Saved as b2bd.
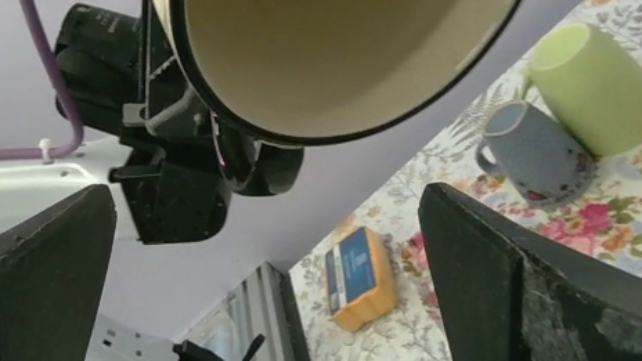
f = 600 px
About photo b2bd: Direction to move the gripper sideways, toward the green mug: right.
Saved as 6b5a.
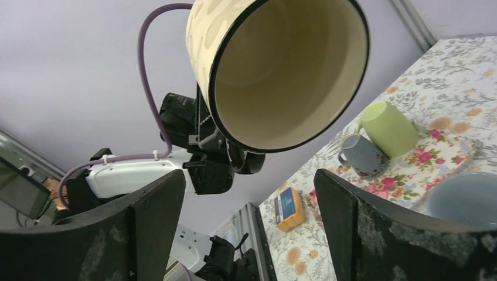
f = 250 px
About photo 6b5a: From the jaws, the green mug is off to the right as seen in the photo.
